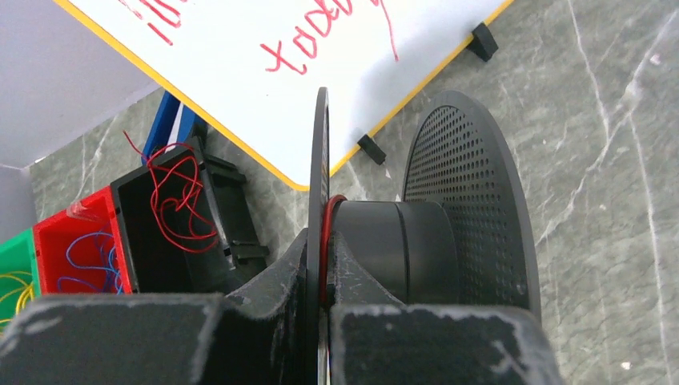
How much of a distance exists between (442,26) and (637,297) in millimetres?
290

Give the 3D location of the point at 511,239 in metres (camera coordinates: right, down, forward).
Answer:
(0.056, 0.014, 0.112)

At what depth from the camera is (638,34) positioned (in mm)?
314

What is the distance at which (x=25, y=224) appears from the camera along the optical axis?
0.520 metres

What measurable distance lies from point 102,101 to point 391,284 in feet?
1.671

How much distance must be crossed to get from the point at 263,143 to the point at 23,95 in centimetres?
35.2

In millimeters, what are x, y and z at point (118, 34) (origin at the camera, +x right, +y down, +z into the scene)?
(-153, -111, 237)

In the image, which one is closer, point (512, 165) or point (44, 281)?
point (512, 165)

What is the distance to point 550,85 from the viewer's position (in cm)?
33.0

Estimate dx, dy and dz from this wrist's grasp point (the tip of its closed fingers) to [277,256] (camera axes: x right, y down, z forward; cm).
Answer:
(-6.3, 5.2, 24.0)

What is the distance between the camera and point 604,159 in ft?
1.012

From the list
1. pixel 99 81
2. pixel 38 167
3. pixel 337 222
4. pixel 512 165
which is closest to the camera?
pixel 512 165

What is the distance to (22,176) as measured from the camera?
0.550 m

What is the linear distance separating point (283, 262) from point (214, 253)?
339 mm

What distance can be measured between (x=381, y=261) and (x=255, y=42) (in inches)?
8.14

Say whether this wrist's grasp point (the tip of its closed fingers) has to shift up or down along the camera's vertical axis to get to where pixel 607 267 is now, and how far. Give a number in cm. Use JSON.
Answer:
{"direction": "down", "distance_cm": 4.6}

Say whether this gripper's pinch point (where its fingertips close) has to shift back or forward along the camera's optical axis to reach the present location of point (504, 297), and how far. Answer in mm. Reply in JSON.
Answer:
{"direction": "back", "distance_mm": 35}

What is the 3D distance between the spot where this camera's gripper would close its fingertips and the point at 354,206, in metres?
0.033

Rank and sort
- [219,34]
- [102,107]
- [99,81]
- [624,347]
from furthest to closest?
[102,107]
[99,81]
[624,347]
[219,34]

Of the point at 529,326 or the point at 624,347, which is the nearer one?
the point at 529,326

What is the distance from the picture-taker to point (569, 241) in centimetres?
30.8

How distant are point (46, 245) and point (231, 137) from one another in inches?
11.06

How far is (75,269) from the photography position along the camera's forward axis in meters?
0.412

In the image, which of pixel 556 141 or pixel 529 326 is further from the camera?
pixel 556 141

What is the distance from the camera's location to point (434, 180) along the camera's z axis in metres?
0.185

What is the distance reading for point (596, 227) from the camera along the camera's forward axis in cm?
30.3

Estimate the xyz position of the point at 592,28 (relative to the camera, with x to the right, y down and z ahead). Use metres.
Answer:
(0.243, -0.158, 0.326)
